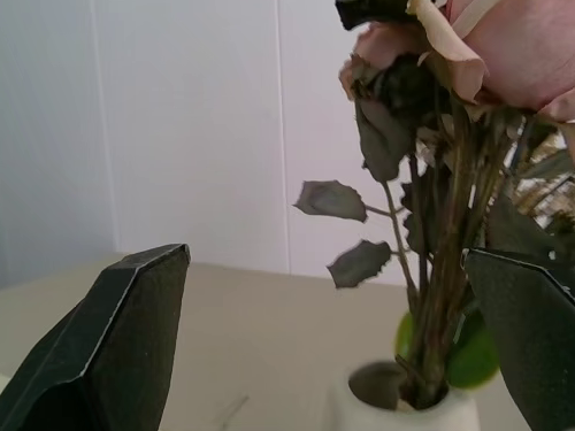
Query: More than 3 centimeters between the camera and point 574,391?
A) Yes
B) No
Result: A
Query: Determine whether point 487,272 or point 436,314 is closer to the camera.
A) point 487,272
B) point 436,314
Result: A
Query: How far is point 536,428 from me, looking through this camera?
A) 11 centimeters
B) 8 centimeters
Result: B
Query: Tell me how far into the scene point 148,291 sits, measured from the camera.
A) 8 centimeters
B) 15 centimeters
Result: A
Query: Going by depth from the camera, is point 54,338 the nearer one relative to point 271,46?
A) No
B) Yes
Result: B
